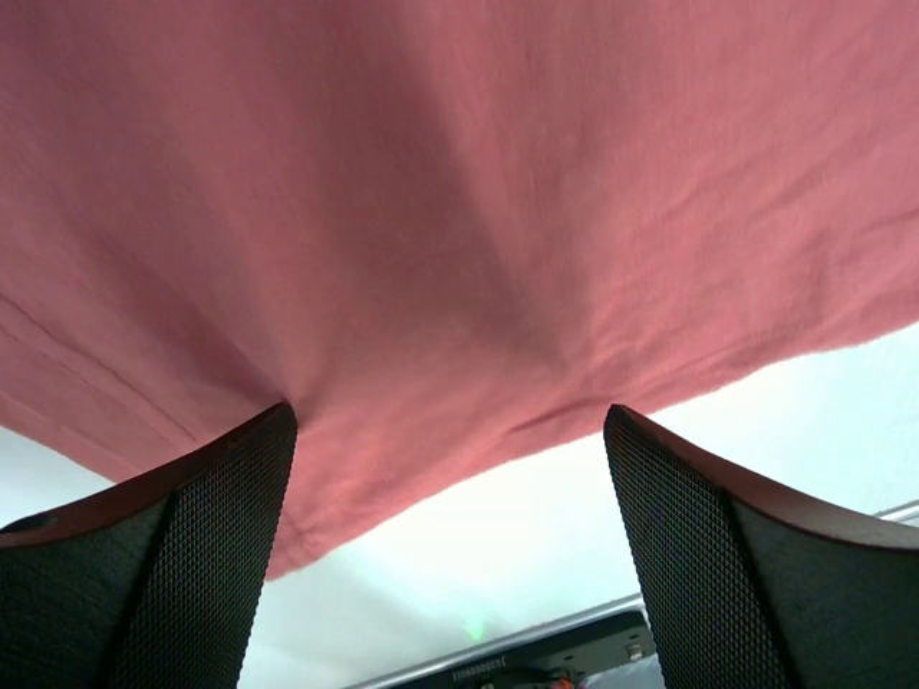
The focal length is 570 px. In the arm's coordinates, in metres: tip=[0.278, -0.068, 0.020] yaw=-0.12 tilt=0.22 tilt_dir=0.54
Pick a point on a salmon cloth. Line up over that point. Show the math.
Salmon cloth: at (460, 187)
Where the gripper would land: (441, 387)
Error right in the picture ≈ 0.005 m
Error up in the picture ≈ 0.061 m
Picture right, in the arm's axes = (cos(yaw), sin(yaw)) = (cos(-0.12), sin(-0.12)) = (0.993, -0.120)
Picture up, in the arm's axes = (-sin(yaw), cos(yaw)) = (0.120, 0.993)
Move = error right · picture right + error up · picture up = 0.005 · (0.993, -0.120) + 0.061 · (0.120, 0.993) = (0.012, 0.060) m
New position = tip + move = (0.278, -0.068) + (0.012, 0.060) = (0.290, -0.008) m
Distance to move = √(0.012² + 0.060²) = 0.061 m
Lined up before the move (within 0.02 m)? 0.061 ≥ 0.02, so no
